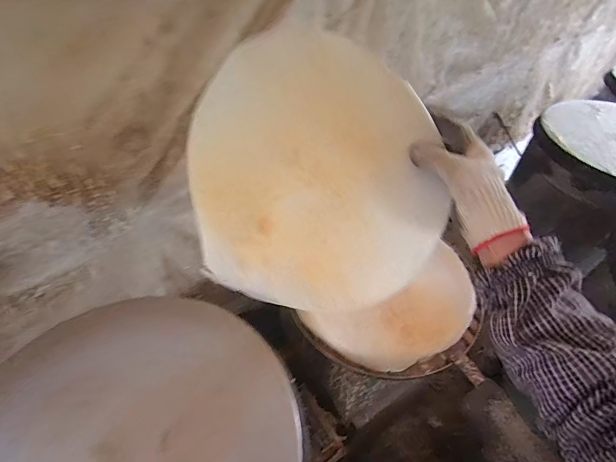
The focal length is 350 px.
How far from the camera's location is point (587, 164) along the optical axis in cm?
76.7

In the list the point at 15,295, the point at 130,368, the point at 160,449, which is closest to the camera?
the point at 160,449

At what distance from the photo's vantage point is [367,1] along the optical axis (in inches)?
23.39

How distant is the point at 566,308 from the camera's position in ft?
1.01

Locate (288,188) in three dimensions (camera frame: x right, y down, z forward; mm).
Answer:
(-26, -56, 458)

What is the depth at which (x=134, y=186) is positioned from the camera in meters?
0.56

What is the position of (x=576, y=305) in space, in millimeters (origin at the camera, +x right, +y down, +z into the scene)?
(241, 67, 312)

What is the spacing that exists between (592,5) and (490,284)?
1.17 meters

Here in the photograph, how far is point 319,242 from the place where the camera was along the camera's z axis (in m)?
0.47

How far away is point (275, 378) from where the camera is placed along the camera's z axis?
0.43m

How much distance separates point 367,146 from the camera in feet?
1.36

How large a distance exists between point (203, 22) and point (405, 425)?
4.118ft

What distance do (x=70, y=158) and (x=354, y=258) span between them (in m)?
0.41

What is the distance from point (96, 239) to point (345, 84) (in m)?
0.47

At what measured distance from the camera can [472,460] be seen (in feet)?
3.49

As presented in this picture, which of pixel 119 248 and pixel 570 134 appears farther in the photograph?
pixel 570 134

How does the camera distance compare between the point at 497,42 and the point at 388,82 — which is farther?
the point at 497,42

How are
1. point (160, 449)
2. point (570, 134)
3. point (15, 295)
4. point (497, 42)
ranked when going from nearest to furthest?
point (160, 449) → point (15, 295) → point (570, 134) → point (497, 42)

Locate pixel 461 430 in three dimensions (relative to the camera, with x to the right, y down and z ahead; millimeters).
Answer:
(490, 635, 1106)

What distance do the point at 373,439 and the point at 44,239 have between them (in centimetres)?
112.5

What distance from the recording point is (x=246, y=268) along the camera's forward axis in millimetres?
534

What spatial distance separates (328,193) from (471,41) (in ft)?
2.20

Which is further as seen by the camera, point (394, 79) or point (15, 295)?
point (15, 295)
